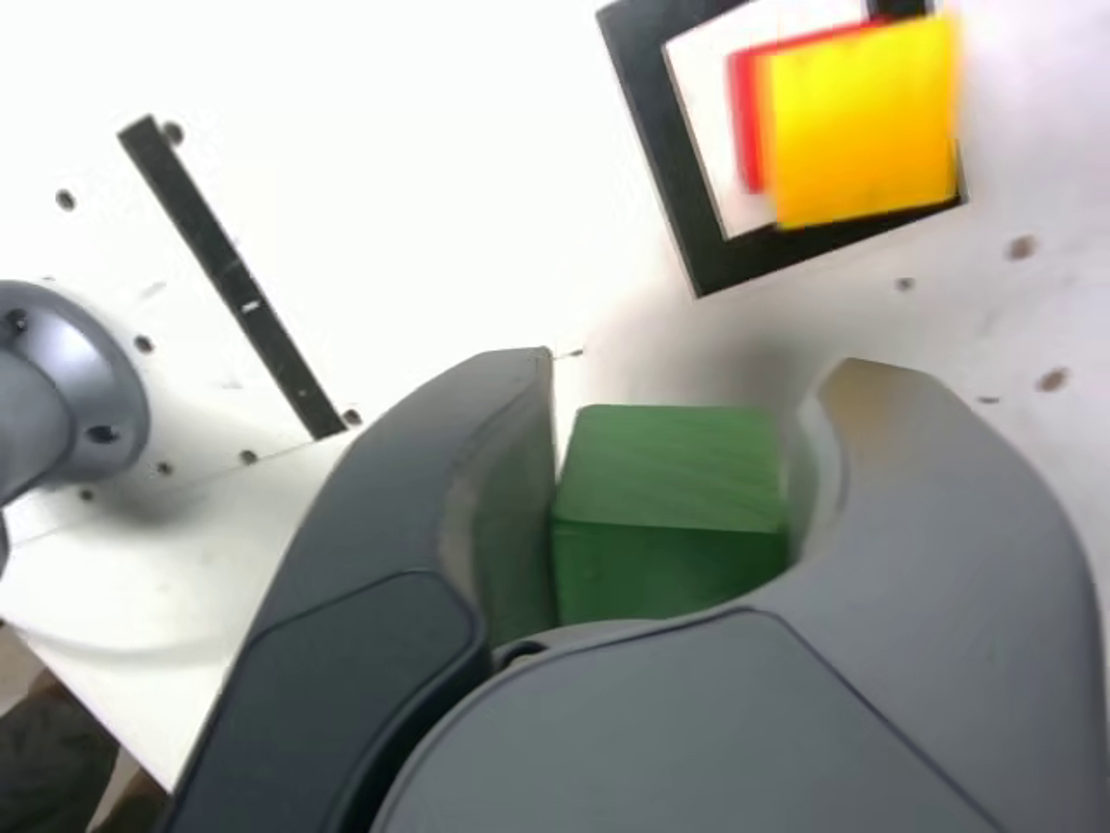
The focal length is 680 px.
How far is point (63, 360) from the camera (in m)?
0.304
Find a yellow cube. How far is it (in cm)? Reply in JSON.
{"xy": [857, 117], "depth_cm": 15.7}
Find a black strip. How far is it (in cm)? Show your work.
Pixel: (151, 155)
Edge pixels: (133, 126), (332, 435)
Apparent size = sqrt((332 - 133)^2 + (435 - 126)^2) = 368 px
Real size ≈ 14.9 cm
Depth = focal length * real size / apparent size = 680 * 14.9 / 368 = 27.5 cm
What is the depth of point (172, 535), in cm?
36.8
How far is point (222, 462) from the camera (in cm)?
33.9
